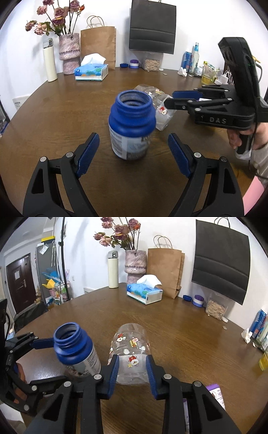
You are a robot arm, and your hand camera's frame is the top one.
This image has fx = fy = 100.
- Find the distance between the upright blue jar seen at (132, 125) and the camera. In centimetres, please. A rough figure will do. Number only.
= 10
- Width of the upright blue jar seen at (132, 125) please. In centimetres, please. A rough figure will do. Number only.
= 5
